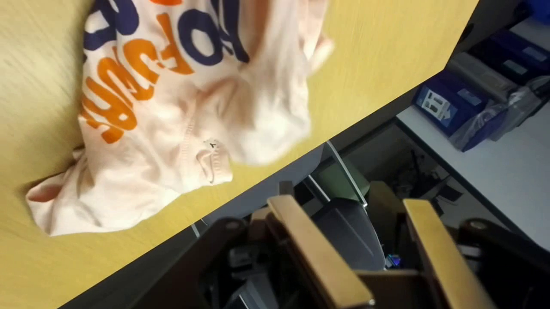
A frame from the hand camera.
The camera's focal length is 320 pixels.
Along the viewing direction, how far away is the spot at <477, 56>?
About 3.07m.
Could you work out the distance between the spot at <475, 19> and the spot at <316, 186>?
My estimate is 2.00m.
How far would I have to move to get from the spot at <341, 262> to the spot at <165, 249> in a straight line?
My estimate is 2.86m.
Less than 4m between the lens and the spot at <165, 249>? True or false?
true
